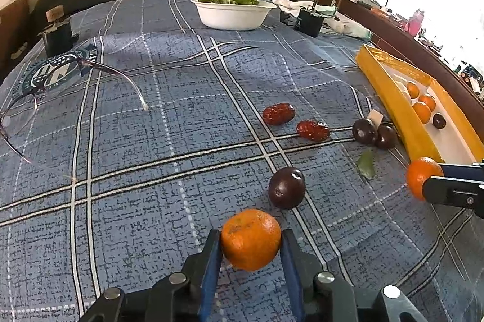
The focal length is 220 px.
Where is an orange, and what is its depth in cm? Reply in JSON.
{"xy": [251, 233], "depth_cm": 10.6}
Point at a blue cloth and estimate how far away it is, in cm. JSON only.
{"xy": [161, 175], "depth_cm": 14.9}
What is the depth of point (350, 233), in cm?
15.2
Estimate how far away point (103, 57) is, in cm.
22.5
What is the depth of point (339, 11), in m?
1.09
